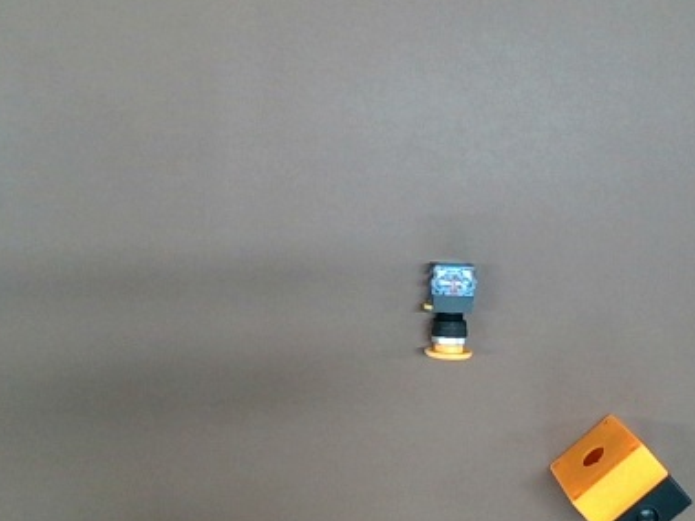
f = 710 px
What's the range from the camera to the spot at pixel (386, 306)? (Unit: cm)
It's roughly 58.8 centimeters from the lens.
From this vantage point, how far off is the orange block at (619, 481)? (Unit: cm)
It's 52.5 centimeters away.
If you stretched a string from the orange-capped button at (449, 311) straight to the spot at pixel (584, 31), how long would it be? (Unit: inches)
Around 9.7 inches.
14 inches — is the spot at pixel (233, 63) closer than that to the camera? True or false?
false
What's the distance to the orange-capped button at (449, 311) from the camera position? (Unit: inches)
The camera is 22.1 inches from the orange-capped button at (449, 311).
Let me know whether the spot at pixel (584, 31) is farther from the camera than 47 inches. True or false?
false
